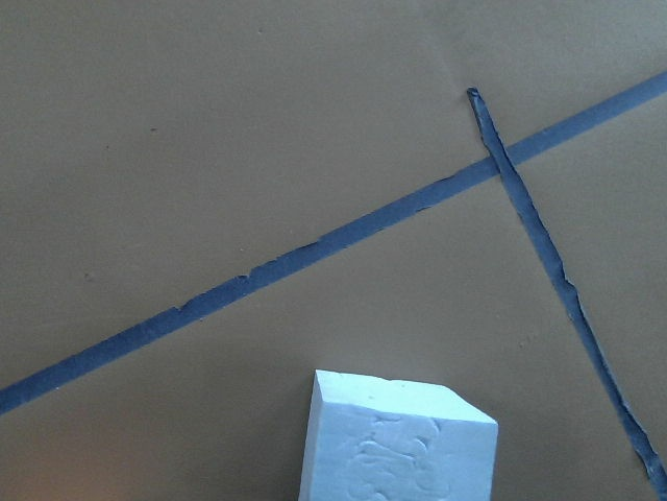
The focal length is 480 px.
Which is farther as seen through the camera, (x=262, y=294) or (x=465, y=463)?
(x=262, y=294)

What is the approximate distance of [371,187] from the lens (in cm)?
22.6

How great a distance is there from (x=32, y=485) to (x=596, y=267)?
272 mm

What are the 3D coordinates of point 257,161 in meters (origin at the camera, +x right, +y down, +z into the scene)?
(-0.035, -0.042, 0.222)

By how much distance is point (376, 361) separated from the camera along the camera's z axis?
22.1 cm

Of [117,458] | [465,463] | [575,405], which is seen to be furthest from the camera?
[575,405]

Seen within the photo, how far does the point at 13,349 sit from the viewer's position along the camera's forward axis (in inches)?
8.13

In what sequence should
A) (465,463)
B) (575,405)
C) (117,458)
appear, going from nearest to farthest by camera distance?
(465,463) < (117,458) < (575,405)

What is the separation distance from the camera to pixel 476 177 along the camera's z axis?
9.12 inches

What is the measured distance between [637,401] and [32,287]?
283 millimetres

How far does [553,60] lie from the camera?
24.0cm

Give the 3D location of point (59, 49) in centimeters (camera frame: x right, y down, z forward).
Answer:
(-12.3, -9.1, 21.7)

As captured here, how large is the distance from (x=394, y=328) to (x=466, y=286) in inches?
1.55

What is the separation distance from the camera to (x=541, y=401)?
228mm

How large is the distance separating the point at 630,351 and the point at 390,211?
13.5 centimetres

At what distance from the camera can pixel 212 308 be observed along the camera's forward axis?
0.709 feet

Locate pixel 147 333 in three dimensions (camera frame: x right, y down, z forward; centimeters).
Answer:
(-8.2, 3.5, 21.3)

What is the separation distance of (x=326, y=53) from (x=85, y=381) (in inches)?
7.19

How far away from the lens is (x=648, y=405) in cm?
23.3

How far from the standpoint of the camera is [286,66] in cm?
22.6

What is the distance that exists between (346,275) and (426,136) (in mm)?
76
